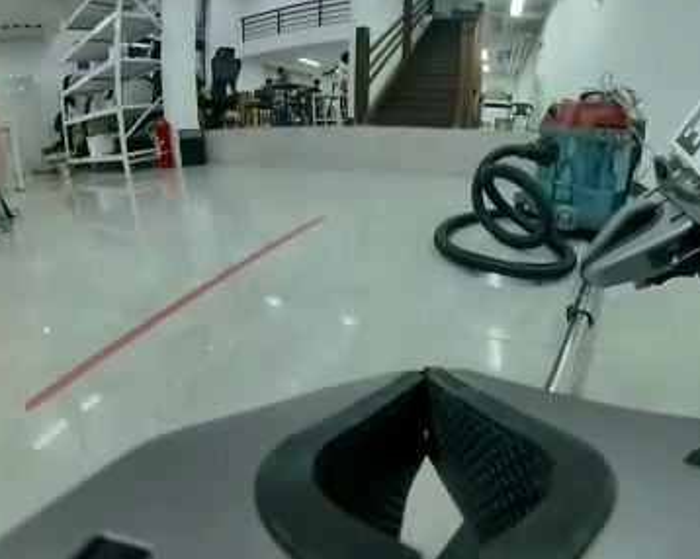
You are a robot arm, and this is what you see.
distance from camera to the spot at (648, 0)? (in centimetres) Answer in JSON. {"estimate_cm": 63.3}
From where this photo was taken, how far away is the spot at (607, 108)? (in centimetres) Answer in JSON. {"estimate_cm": 54.3}
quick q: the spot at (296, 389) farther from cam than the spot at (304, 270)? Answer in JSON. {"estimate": false}
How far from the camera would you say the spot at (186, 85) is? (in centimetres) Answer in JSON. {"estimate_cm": 236.0}
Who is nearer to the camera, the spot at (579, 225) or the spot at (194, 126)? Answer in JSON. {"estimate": "spot at (579, 225)"}
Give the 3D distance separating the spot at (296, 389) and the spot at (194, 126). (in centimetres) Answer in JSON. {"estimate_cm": 307.0}
